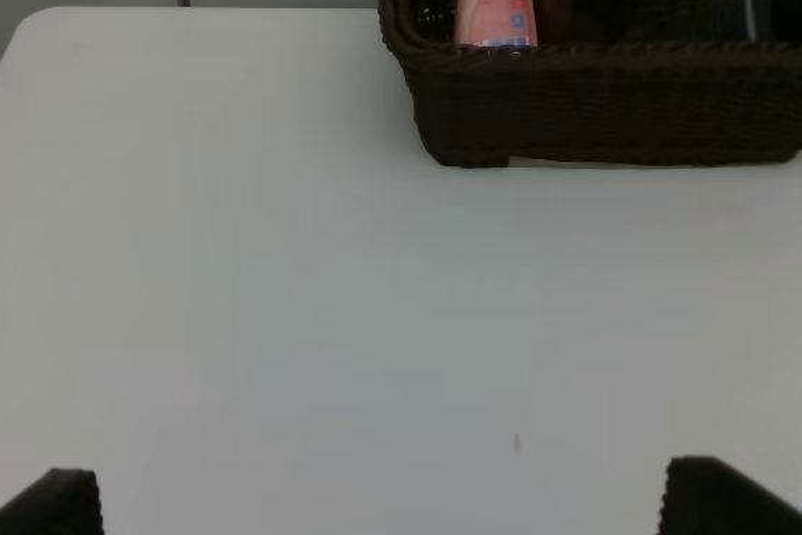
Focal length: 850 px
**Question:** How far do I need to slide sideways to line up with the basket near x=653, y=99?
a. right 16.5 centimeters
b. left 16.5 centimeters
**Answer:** a

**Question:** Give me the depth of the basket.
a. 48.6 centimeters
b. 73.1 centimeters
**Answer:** a

